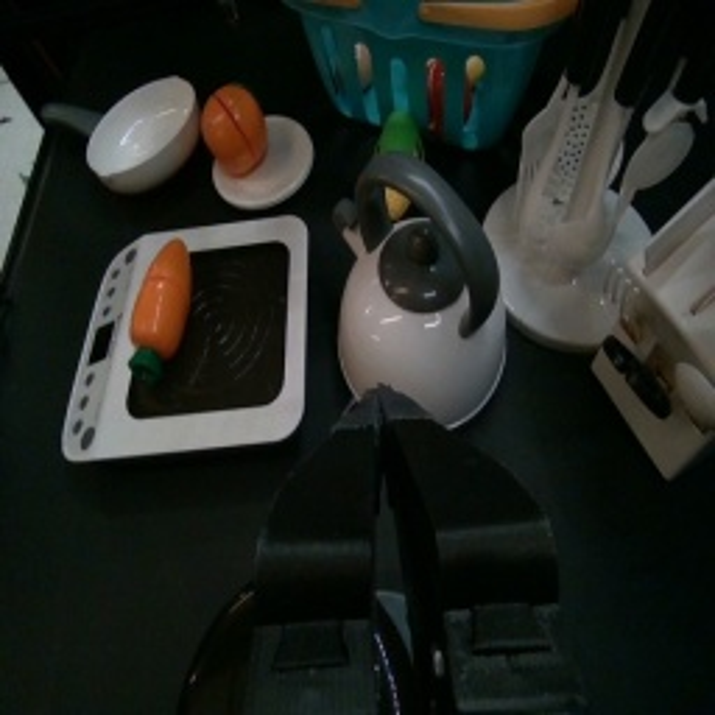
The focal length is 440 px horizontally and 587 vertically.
For this image, determine the depth of the white tray at pixel (x=99, y=420). Use cm. Answer in JSON.
Answer:
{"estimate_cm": 29.7}
Do you think the carrot at pixel (x=163, y=297) or the bowl at pixel (x=141, y=132) is closer to the camera? Answer in JSON.
Answer:
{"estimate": "carrot"}
Can you tell if the rack at pixel (x=573, y=196) is more than 20 cm away from the camera? Answer in JSON.
Answer:
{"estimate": true}
Can you measure the kettle at pixel (x=423, y=294) to the rack at pixel (x=573, y=196) (cm)? Answer in JSON.
Answer:
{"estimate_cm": 11.1}
The teal basket at pixel (x=462, y=71) closer than the cleaver at pixel (x=685, y=230)? Answer in JSON.
Answer:
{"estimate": false}
Find which of the small plate at pixel (x=289, y=168) and the kettle at pixel (x=423, y=294) lies farther from the camera. Answer in JSON.
Answer:
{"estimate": "small plate"}
What's the camera's distance to the spot at (x=188, y=470) (cm)? Answer in JSON.
Answer:
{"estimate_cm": 29.9}
What's the distance to the spot at (x=635, y=518) from the camera position (cm)? Answer in JSON.
Answer:
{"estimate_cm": 25.5}
